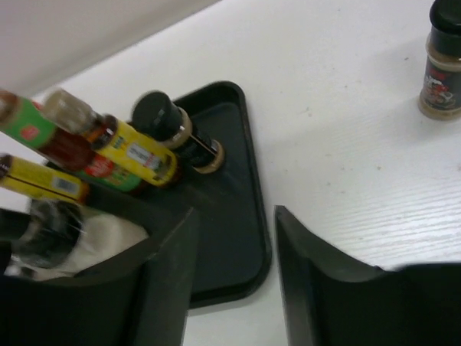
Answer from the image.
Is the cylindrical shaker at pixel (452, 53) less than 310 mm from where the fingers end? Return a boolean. true
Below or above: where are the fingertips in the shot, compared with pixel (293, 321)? above
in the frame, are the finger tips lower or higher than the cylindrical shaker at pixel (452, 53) lower
